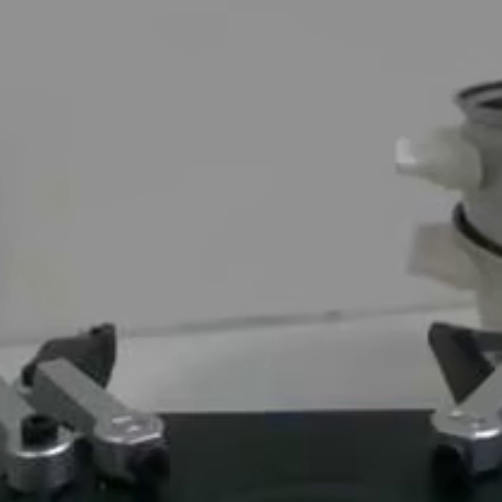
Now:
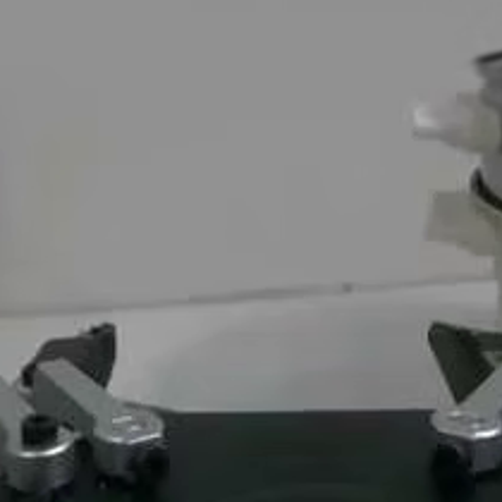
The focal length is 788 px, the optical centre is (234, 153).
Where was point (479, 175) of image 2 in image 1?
[461, 210]
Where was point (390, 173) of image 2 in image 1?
[376, 201]
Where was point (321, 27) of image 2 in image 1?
[307, 57]
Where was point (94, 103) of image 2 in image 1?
[81, 133]
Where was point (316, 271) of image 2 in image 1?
[303, 299]
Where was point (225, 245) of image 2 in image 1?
[213, 273]
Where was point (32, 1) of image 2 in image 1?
[19, 31]
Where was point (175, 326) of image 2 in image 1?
[162, 355]
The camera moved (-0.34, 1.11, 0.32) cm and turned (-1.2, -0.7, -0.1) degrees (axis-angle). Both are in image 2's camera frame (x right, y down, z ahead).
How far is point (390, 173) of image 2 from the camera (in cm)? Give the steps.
Same point in image 1: (376, 201)
Lens distortion: small
Without the rotation = (376, 201) rotated by (1.2, 0.7, 0.1) degrees = (386, 185)
Shift in y = 185 − 173 = 12 px
Pixels from centre = 185 − 153 = 32 px
Depth = (focal length × move down − pixels from centre × move ahead) / shift = (788 × 1.11 − 32 × 0.32) / 12 = (874.68 − 10.24) / 12 = 864.44 / 12 = 72.0 cm
